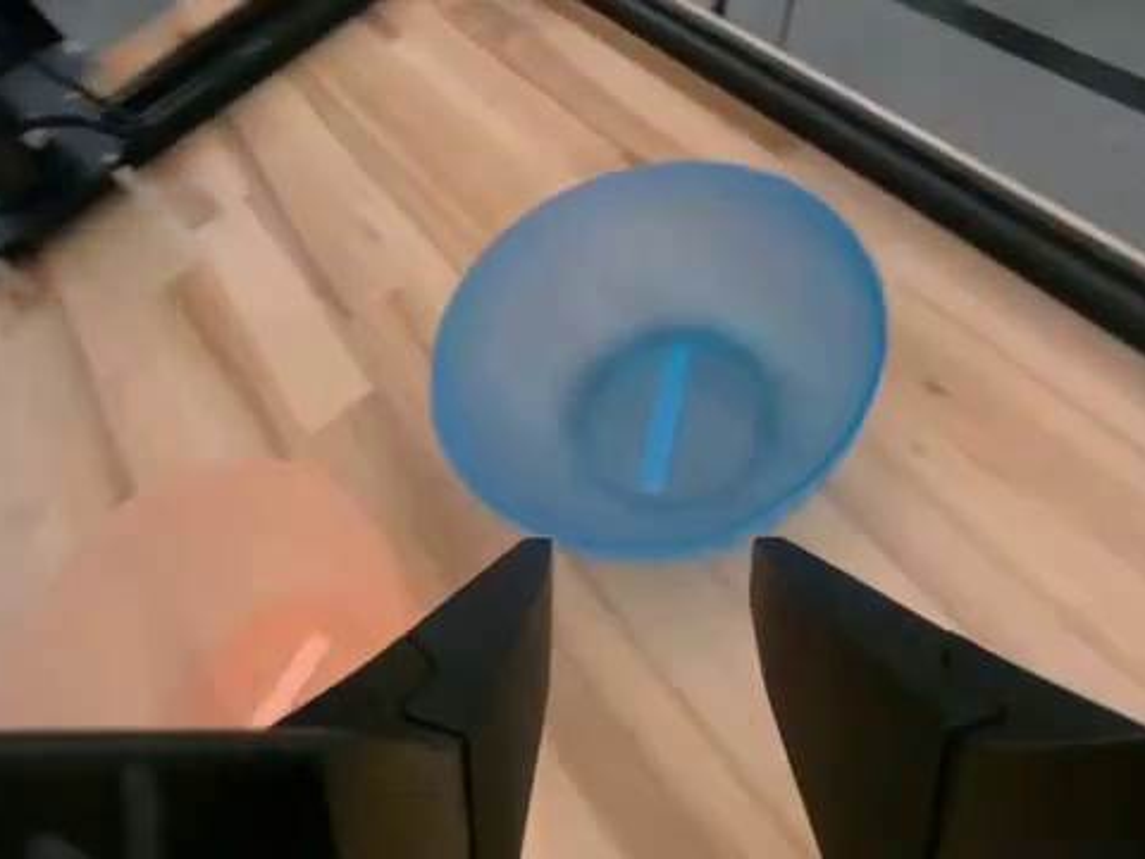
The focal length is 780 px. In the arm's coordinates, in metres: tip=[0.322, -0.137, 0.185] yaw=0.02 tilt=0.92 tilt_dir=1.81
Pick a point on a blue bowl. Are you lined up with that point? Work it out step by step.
Blue bowl: pixel (654, 359)
Going straight down, the gripper lands at: (775, 752)
Gap right in the image ≈ -0.036 m
Gap up in the image ≈ 0.175 m
Image right, in the arm's axes = (cos(yaw), sin(yaw)) = (cos(0.02), sin(0.02)) = (1.000, 0.020)
Image up, in the arm's axes = (-sin(yaw), cos(yaw)) = (-0.020, 1.000)
Move = gap right × image right + gap up × image up = -0.036 × (1.000, 0.020) + 0.175 × (-0.020, 1.000) = (-0.039, 0.174) m
New position = tip + move = (0.322, -0.137) + (-0.039, 0.174) = (0.283, 0.037) m
Length of the move = √((-0.039)² + 0.174²) = 0.178 m
Lined up (within 0.02 m)? 0.178 ≥ 0.02, so no
